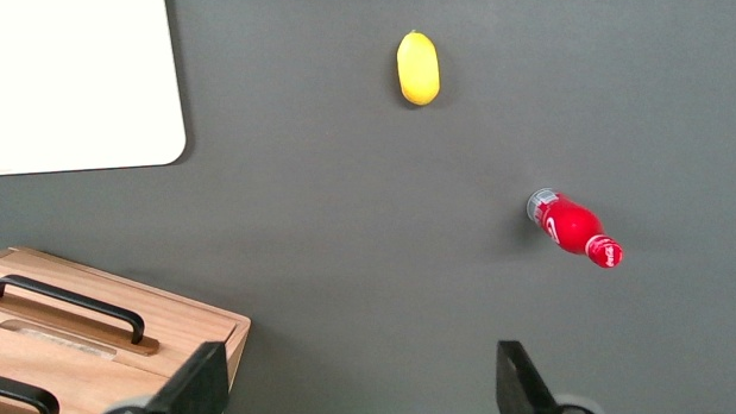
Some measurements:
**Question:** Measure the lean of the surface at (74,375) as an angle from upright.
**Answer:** 2 degrees

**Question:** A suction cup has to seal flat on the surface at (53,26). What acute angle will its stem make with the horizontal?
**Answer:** 90 degrees

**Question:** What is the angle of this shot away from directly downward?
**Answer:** 14 degrees

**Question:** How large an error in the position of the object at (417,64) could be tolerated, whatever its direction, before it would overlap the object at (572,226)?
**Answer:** 7.1in

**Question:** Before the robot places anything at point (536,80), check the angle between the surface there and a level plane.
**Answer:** 0 degrees

